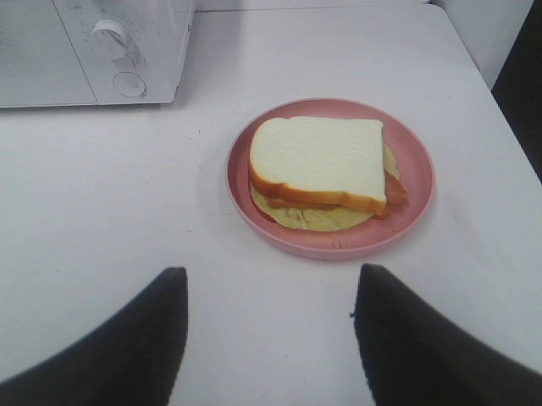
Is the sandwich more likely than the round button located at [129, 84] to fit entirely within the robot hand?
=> no
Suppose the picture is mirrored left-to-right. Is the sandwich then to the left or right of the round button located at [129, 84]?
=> left
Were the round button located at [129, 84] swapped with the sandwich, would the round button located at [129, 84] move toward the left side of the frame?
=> no
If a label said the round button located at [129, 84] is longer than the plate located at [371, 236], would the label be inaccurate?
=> yes
